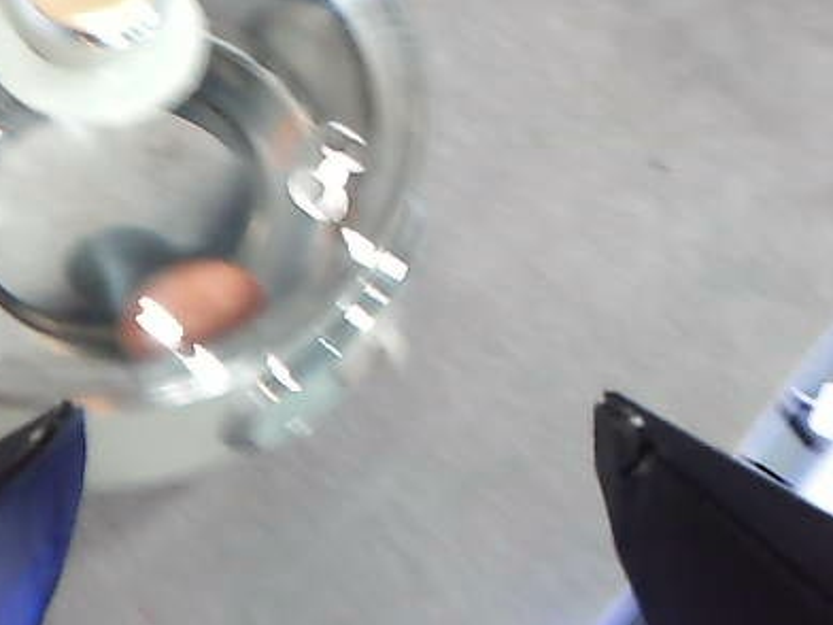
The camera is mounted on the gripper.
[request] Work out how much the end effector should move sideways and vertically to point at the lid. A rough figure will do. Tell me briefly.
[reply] Roughly 85 millimeters to the left and 4 millimeters up.
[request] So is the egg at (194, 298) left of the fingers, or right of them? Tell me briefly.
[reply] From what I can see, left.
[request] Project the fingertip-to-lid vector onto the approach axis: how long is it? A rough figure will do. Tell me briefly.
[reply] About 189 millimeters along the axis.
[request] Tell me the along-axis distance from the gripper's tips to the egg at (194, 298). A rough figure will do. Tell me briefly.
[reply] 238 millimeters along the approach axis.
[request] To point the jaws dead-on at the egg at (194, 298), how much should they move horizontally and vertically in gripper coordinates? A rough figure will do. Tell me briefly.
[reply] Shift 59 millimeters to the left and 88 millimeters down.
